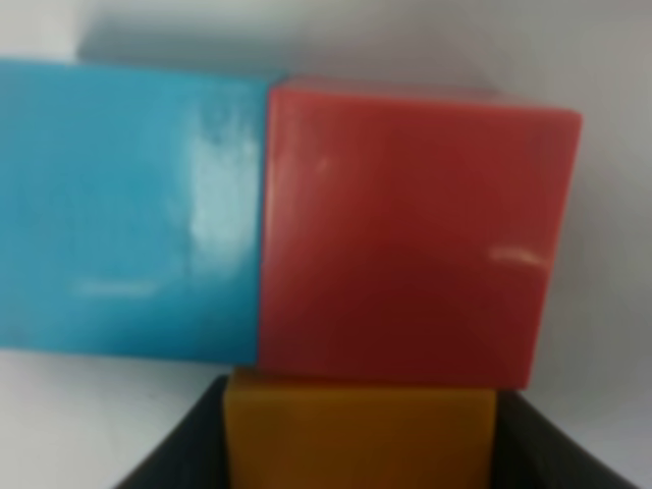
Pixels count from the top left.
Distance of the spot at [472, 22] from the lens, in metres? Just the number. 0.115
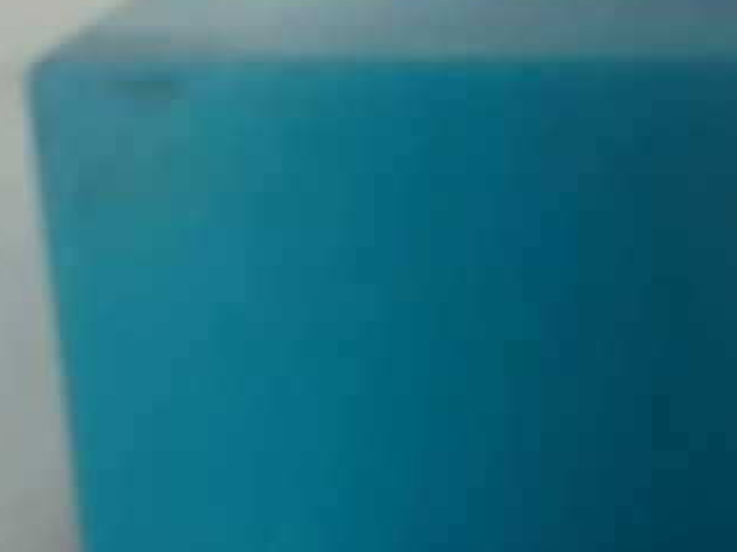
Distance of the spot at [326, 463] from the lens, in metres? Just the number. 0.078
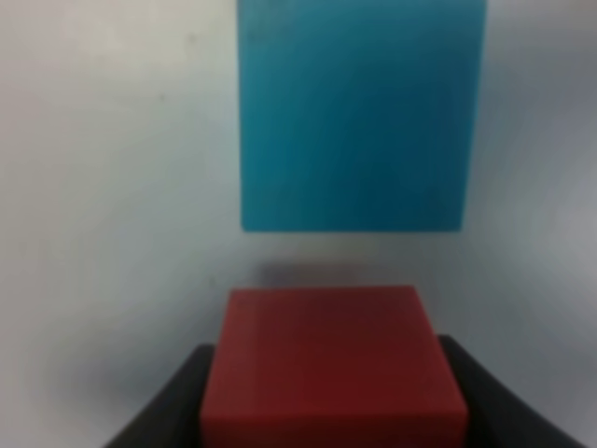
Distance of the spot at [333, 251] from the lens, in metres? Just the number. 0.149
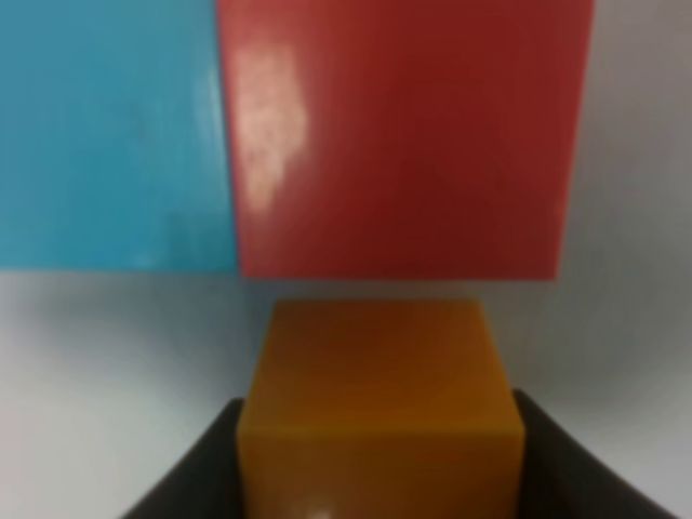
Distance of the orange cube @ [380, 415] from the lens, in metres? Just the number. 0.094
